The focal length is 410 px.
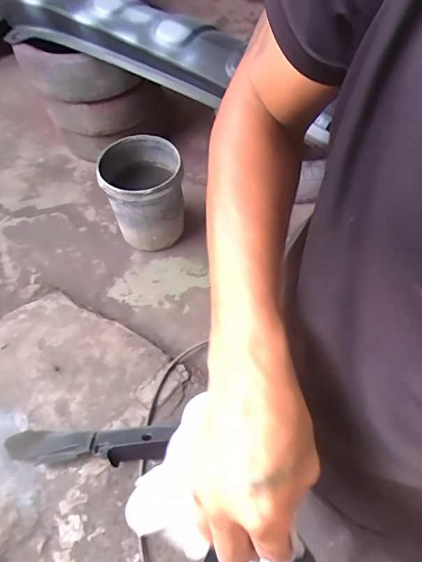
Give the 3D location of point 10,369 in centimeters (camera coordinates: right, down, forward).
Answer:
(-66.2, 29.1, 137.7)

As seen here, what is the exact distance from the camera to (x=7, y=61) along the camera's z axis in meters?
2.39

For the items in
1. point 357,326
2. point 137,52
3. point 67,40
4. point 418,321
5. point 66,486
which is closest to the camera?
point 418,321

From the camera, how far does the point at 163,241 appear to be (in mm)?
1614

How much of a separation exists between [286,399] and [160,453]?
1069mm

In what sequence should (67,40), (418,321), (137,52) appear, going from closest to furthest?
1. (418,321)
2. (137,52)
3. (67,40)

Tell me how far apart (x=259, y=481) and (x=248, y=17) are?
2.69 meters

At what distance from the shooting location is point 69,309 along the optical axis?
1.52 metres

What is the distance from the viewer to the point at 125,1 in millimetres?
1297

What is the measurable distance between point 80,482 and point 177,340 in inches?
20.23

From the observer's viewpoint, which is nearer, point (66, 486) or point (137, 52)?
point (66, 486)

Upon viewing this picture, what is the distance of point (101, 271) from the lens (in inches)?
65.36

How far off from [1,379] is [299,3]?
142.1 centimetres

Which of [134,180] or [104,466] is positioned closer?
[104,466]

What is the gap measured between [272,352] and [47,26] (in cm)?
170.0

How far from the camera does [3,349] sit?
4.656ft

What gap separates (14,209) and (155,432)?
1211 millimetres

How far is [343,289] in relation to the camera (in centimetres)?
26.5

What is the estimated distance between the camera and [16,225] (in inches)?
70.88

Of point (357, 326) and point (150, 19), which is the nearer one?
point (357, 326)

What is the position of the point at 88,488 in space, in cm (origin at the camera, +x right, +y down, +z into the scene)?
(-34.7, 58.8, 118.2)

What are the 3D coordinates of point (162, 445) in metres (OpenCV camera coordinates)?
(-0.141, 0.483, 1.219)

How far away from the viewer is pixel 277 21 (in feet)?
0.92
